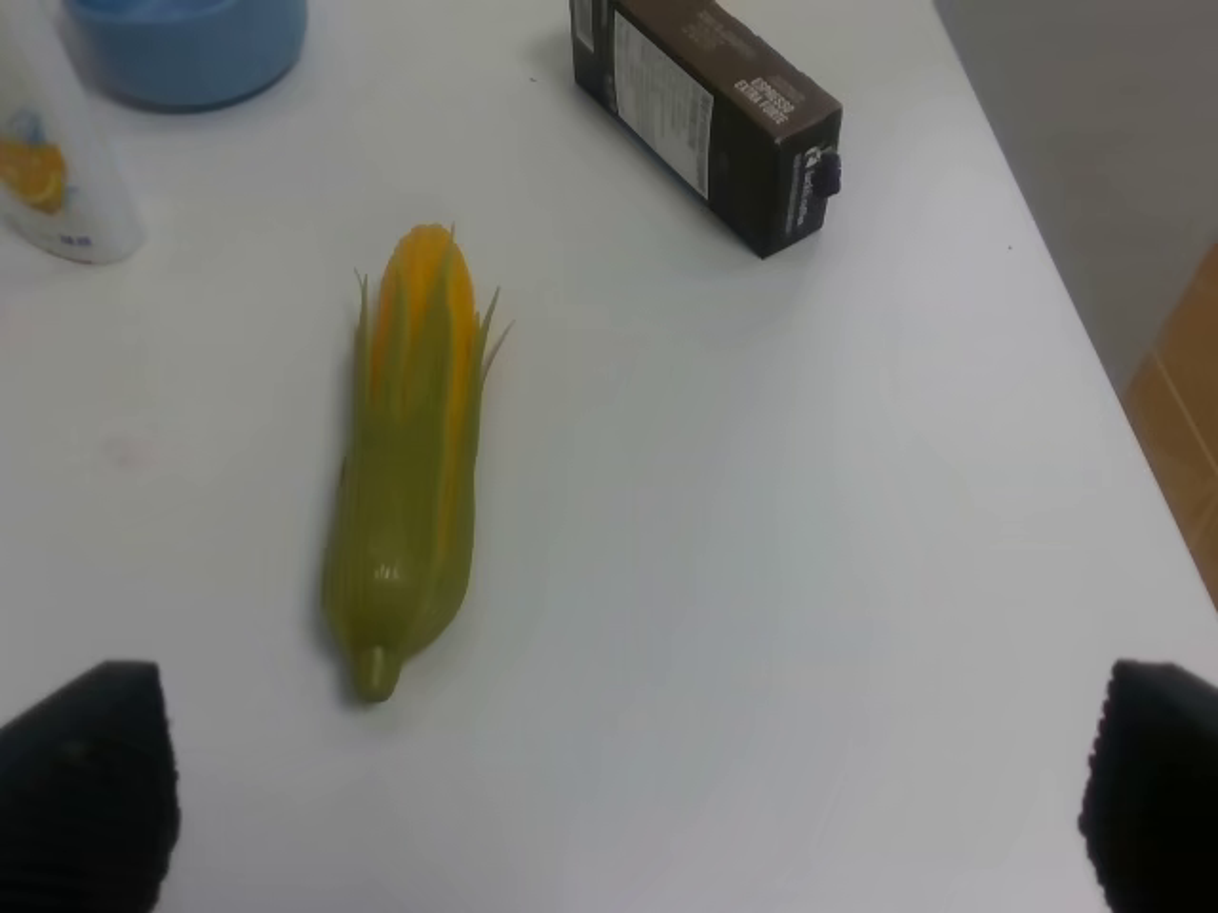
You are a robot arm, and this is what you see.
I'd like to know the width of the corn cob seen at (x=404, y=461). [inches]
1.8 in
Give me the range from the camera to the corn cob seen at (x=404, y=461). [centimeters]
38.1 cm
